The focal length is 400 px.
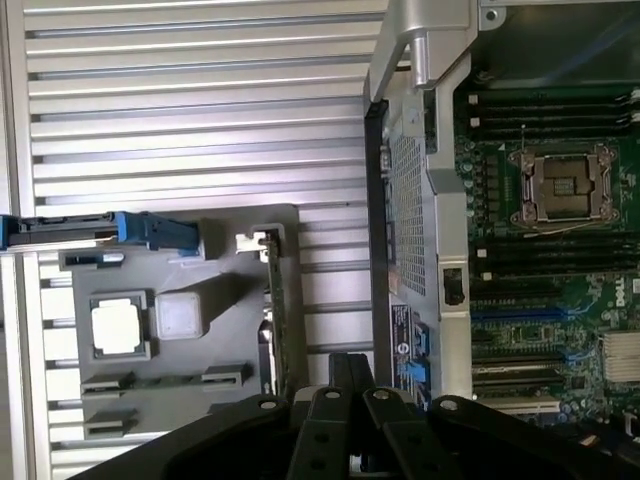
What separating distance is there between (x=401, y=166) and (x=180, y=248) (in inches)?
7.02

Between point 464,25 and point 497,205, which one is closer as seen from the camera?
point 464,25

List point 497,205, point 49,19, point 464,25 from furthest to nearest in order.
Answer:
1. point 49,19
2. point 497,205
3. point 464,25

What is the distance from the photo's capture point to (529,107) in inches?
14.04

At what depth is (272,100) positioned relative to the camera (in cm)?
37.8

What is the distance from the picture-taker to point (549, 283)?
359 millimetres

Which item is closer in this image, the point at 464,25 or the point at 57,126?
the point at 464,25

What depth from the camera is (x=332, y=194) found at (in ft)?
1.24

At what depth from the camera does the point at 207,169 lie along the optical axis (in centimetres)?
37.9

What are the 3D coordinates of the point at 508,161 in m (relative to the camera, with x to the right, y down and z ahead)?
(0.171, -0.075, 0.357)

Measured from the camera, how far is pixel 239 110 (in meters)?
0.38

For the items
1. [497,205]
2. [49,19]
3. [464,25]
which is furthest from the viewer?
[49,19]

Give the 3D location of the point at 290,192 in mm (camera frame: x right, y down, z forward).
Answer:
(-29, -50, 379)

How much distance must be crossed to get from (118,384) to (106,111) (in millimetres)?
256

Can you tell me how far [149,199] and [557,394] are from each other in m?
0.42

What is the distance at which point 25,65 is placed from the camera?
37.7 cm

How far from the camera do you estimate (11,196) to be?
14.90 inches

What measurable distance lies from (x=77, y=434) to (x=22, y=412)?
0.188ft

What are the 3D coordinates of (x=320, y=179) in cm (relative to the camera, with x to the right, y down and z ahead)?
(0.0, -6.2, 37.9)

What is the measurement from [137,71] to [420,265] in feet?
1.07

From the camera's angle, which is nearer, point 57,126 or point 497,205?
point 497,205

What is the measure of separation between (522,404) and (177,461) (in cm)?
35.2

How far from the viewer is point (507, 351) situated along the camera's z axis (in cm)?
36.1
